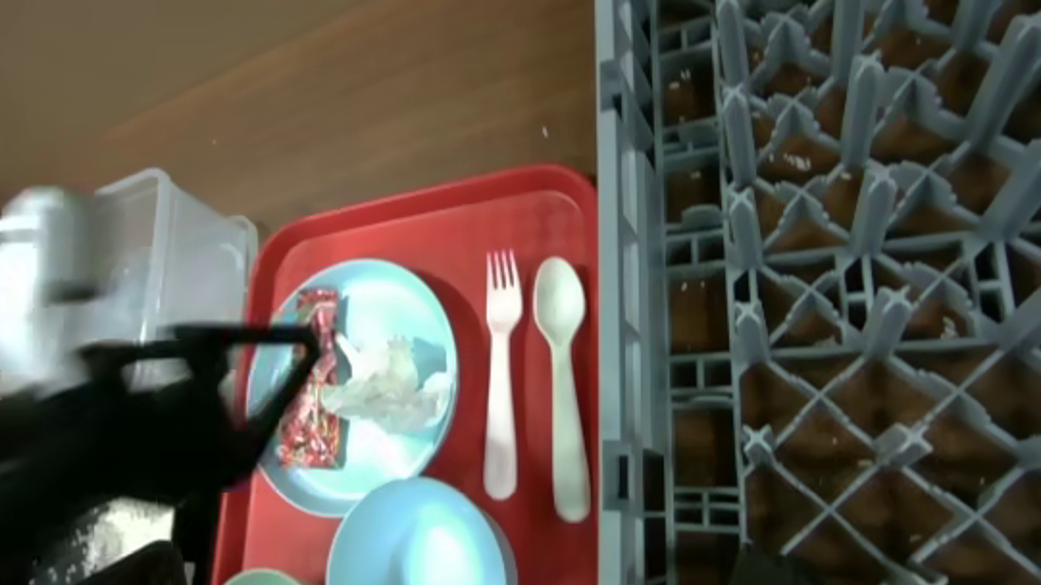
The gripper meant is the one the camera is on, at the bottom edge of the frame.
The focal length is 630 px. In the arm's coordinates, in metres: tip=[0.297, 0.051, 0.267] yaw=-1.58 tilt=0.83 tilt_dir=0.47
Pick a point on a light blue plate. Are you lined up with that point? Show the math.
Light blue plate: at (389, 301)
Where the gripper would land, going straight down: (690, 540)
Offset right in the picture: about -0.197 m
Offset up in the picture: about 0.166 m
Picture right, in the arm's axes = (cos(yaw), sin(yaw)) = (cos(-1.58), sin(-1.58)) = (-0.009, -1.000)
Picture up, in the arm's axes = (-sin(yaw), cos(yaw)) = (1.000, -0.009)
Move = offset right * picture right + offset up * picture up = -0.197 * (-0.009, -1.000) + 0.166 * (1.000, -0.009) = (0.168, 0.196) m
New position = tip + move = (0.297, 0.051) + (0.168, 0.196) = (0.465, 0.247) m
Length of the move = sqrt(0.168^2 + 0.196^2) = 0.258 m
Lined up (within 0.02 m)? 0.258 >= 0.02, so no
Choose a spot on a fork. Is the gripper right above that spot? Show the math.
Fork: at (505, 299)
Where the gripper would land, going straight down: (690, 540)
Offset right in the picture: about -0.102 m
Offset up in the picture: about 0.151 m
Picture right, in the arm's axes = (cos(yaw), sin(yaw)) = (cos(-1.58), sin(-1.58)) = (-0.009, -1.000)
Picture up, in the arm's axes = (-sin(yaw), cos(yaw)) = (1.000, -0.009)
Move = offset right * picture right + offset up * picture up = -0.102 * (-0.009, -1.000) + 0.151 * (1.000, -0.009) = (0.152, 0.101) m
New position = tip + move = (0.297, 0.051) + (0.152, 0.101) = (0.449, 0.152) m
Length of the move = sqrt(0.152^2 + 0.101^2) = 0.182 m
Lined up (within 0.02 m)? 0.182 >= 0.02, so no
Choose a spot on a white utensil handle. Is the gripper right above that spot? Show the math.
White utensil handle: at (499, 426)
Where the gripper would land, going straight down: (690, 540)
Offset right in the picture: about -0.108 m
Offset up in the picture: about 0.068 m
Picture right, in the arm's axes = (cos(yaw), sin(yaw)) = (cos(-1.58), sin(-1.58)) = (-0.009, -1.000)
Picture up, in the arm's axes = (-sin(yaw), cos(yaw)) = (1.000, -0.009)
Move = offset right * picture right + offset up * picture up = -0.108 * (-0.009, -1.000) + 0.068 * (1.000, -0.009) = (0.069, 0.107) m
New position = tip + move = (0.297, 0.051) + (0.069, 0.107) = (0.366, 0.158) m
Length of the move = sqrt(0.069^2 + 0.107^2) = 0.127 m
Lined up (within 0.02 m)? 0.127 >= 0.02, so no
